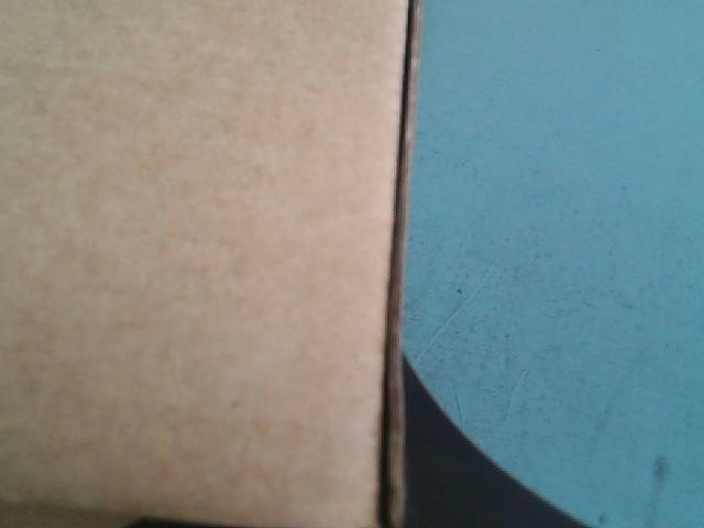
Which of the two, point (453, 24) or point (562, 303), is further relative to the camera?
point (453, 24)

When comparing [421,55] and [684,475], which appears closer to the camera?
[684,475]

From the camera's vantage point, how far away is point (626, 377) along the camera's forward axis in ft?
0.872

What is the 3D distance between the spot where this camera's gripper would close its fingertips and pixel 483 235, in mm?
182

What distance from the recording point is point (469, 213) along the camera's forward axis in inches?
11.48

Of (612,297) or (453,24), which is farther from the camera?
(453,24)

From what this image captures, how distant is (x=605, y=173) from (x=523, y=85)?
0.071 meters

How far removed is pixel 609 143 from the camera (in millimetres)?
319

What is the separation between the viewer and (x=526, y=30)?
0.346 m

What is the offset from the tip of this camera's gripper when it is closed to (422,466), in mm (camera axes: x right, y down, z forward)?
(8, -1, -49)

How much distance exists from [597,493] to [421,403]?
0.645ft

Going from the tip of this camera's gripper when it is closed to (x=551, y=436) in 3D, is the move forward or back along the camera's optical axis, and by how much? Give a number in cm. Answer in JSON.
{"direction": "forward", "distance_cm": 12.9}

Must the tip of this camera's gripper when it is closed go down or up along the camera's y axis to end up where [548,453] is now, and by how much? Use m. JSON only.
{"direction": "down", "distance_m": 0.065}

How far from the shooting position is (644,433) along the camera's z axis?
256mm

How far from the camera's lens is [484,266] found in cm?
28.1

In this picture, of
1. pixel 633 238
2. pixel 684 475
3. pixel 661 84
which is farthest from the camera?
pixel 661 84

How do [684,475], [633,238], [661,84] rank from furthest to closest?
[661,84] > [633,238] > [684,475]

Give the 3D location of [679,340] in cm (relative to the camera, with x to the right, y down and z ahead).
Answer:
(16.5, 5.1, 27.6)

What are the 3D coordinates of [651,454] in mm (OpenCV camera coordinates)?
(139, 100, 253)

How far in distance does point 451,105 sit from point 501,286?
11.1cm

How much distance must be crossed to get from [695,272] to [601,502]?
0.133m

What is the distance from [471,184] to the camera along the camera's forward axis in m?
0.299

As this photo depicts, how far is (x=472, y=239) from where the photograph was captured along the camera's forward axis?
0.286 metres

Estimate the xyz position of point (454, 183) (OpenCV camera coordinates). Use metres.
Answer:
(0.057, -0.030, 0.298)

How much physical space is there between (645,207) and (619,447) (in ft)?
0.430

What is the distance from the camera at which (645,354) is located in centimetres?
27.1
